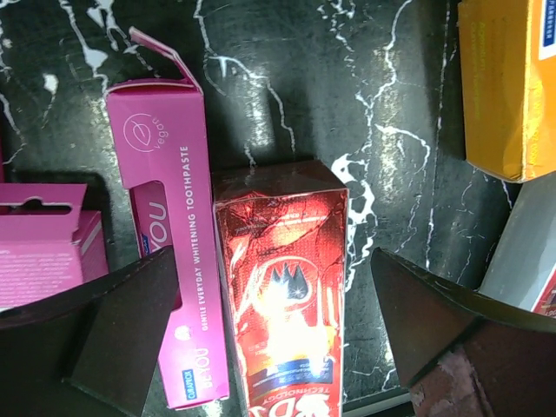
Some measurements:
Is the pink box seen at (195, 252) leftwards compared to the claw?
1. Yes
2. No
1
